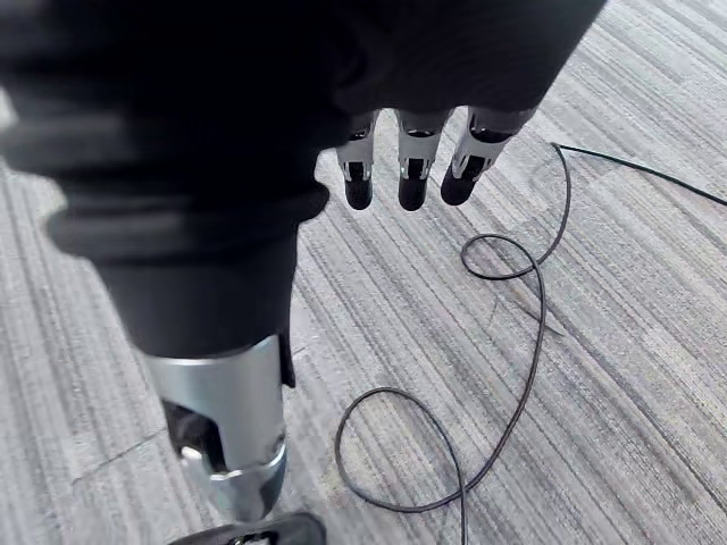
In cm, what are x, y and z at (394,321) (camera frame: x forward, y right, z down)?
(47.3, 5.6, 5.0)

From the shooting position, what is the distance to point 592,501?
378mm

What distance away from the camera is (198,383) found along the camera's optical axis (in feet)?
0.199

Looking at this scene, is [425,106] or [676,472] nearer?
[425,106]

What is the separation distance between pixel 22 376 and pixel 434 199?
640 mm

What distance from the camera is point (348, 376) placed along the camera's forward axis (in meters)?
0.442

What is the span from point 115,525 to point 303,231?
1.424ft

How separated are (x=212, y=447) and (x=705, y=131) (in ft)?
2.875

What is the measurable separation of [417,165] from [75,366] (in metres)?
0.524

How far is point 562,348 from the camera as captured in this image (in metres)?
0.448

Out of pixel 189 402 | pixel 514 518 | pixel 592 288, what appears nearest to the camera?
pixel 189 402

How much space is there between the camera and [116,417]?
0.427 metres

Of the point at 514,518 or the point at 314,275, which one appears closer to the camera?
the point at 514,518

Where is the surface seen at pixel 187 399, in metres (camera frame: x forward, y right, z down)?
(0.062, -0.030, 0.020)

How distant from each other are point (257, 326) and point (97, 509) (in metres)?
0.492

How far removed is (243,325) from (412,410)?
402 mm

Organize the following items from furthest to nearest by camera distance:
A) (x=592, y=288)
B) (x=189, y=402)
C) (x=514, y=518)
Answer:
1. (x=592, y=288)
2. (x=514, y=518)
3. (x=189, y=402)

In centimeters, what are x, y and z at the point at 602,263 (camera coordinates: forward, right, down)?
(49.6, 35.9, -3.1)

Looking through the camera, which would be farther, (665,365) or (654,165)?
(654,165)

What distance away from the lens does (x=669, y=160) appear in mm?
562

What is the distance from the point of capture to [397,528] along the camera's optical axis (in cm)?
37.3

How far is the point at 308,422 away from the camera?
42.0 cm

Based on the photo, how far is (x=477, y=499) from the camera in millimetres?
382
